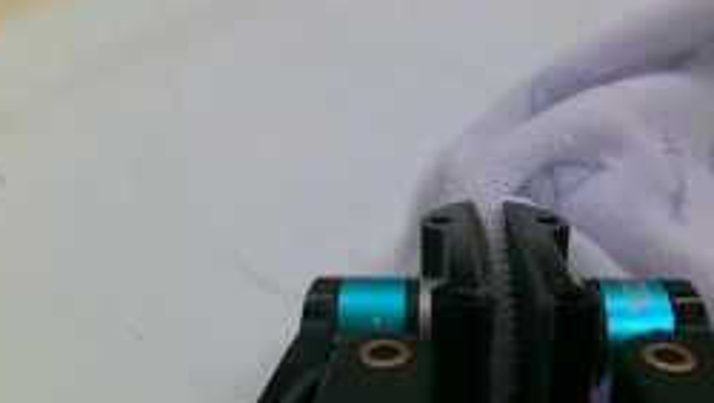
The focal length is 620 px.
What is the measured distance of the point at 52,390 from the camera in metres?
0.209

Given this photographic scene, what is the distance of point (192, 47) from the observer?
12.49 inches

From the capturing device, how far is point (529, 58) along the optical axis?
12.36 inches

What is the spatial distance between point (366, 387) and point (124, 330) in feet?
0.582

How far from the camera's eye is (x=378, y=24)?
1.083ft

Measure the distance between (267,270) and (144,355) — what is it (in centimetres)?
5.0

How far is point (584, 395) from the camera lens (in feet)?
0.254

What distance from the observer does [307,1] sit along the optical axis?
34.3cm

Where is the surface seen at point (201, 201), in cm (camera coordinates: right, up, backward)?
(-6.1, 0.0, -25.6)

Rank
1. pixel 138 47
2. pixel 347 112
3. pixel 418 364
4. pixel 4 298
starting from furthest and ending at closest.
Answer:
pixel 138 47 → pixel 347 112 → pixel 4 298 → pixel 418 364

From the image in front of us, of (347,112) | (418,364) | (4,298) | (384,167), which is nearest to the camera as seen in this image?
(418,364)

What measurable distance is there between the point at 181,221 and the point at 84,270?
3.8cm

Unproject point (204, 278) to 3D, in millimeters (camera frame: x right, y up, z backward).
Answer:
(-55, -28, -233)

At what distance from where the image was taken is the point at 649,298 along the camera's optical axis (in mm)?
79

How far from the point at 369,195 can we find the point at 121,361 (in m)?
0.109

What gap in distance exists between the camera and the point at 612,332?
0.078 m

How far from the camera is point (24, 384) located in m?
0.210

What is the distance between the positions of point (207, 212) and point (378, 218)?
67 millimetres

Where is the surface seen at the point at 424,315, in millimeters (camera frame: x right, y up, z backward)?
(9, -16, -84)

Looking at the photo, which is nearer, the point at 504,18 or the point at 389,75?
the point at 389,75

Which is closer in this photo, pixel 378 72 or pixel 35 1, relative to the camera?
pixel 378 72

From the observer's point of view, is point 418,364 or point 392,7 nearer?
point 418,364

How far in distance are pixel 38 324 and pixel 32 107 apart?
11.2 cm
